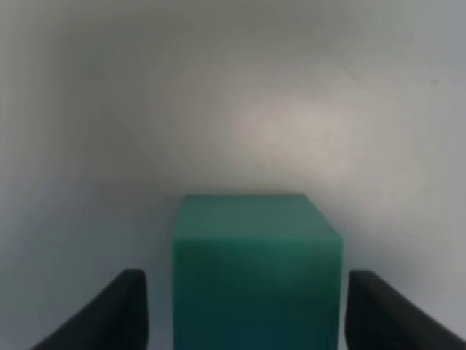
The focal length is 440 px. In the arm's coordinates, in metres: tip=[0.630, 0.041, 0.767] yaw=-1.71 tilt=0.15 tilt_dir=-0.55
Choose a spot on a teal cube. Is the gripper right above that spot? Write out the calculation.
Teal cube: at (256, 270)
Going straight down, the gripper lands at: (249, 285)
Error right in the picture ≈ 0.000 m
Error up in the picture ≈ 0.011 m
Picture right, in the arm's axes = (cos(yaw), sin(yaw)) = (cos(-1.71), sin(-1.71)) = (-0.139, -0.990)
Picture up, in the arm's axes = (-sin(yaw), cos(yaw)) = (0.990, -0.139)
Move = error right × picture right + error up × picture up = 0.000 × (-0.139, -0.990) + 0.011 × (0.990, -0.139) = (0.011, -0.002) m
Target = tip + move = (0.630, 0.041) + (0.011, -0.002) = (0.641, 0.039) m
Distance to move = √(0.011² + (-0.002)²) = 0.011 m
Lined up (within 0.02 m)? 0.011 < 0.02, so yes
